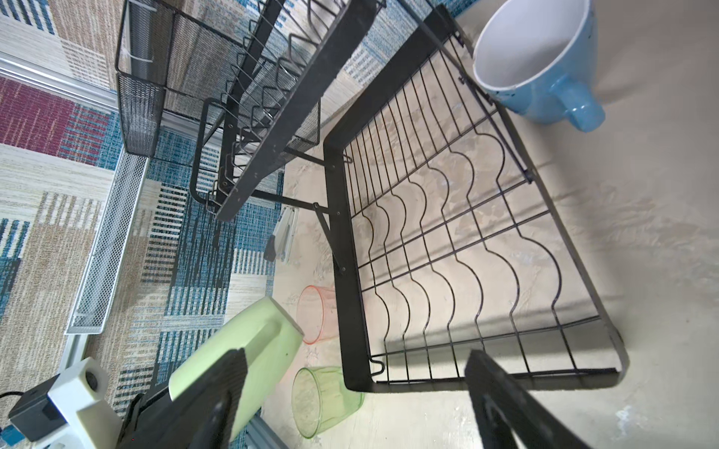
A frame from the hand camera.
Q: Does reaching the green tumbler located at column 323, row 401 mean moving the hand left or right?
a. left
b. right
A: a
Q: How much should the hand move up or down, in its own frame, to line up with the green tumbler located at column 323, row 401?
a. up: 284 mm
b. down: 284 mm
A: b
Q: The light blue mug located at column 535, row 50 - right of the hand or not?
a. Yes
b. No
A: a
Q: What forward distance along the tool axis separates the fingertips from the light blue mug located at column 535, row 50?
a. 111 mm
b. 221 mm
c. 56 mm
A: b
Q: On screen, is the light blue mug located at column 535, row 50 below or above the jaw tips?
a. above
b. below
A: a
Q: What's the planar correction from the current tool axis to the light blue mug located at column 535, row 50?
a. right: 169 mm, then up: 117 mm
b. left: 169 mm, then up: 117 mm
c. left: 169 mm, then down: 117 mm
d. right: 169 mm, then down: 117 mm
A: a
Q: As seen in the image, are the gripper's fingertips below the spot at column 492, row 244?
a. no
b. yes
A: b
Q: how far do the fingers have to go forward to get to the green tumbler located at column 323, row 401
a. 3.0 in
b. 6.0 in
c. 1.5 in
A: b
